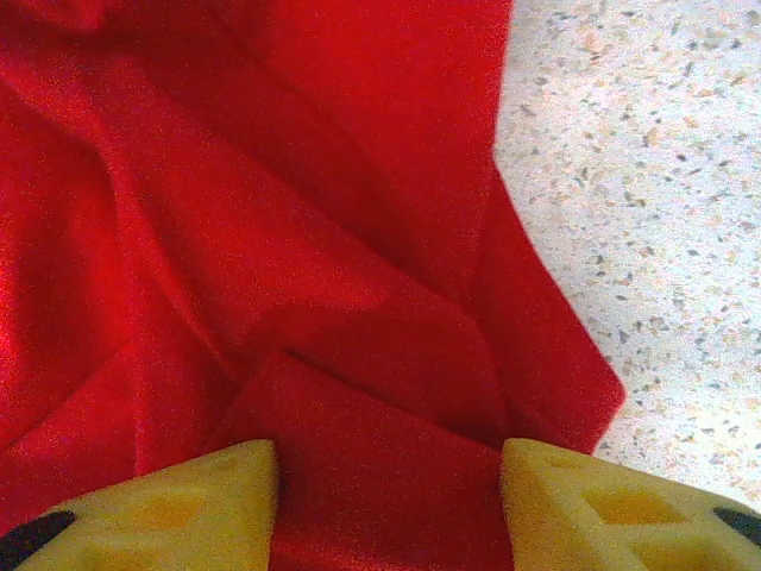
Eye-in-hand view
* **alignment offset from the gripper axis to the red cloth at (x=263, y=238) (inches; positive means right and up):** (-1.0, 1.6)
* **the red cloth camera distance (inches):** 3.6
